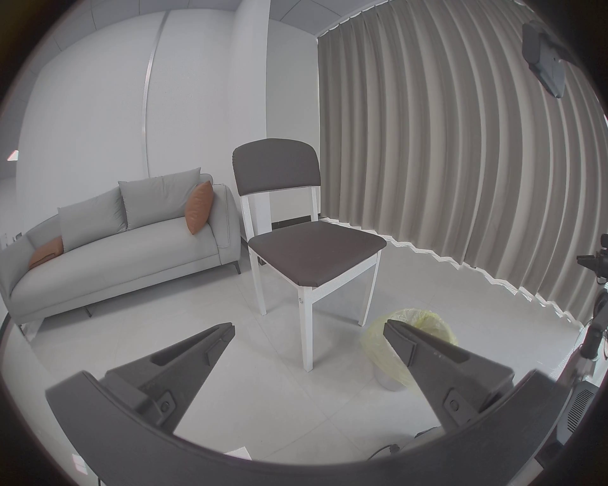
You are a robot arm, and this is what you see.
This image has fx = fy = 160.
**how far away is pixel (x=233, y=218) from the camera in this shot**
38.8in

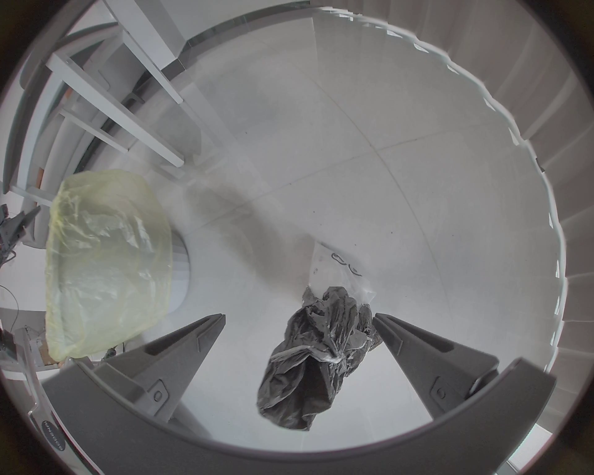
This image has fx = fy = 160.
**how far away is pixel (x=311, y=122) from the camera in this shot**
11.8in

